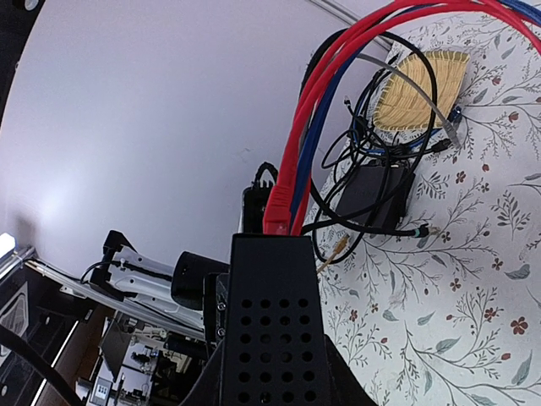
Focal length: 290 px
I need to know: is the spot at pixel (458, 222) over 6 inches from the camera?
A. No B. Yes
B

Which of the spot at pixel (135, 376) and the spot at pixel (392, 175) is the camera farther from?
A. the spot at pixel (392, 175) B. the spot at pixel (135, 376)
B

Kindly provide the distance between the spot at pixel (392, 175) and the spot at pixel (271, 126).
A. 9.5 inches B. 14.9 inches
B

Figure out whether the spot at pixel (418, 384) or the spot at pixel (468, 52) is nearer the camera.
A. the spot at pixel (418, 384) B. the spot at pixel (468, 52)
A

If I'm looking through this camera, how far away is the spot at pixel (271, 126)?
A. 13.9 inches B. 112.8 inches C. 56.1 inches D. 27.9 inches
D

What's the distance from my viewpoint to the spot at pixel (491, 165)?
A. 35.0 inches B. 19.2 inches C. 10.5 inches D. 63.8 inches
C

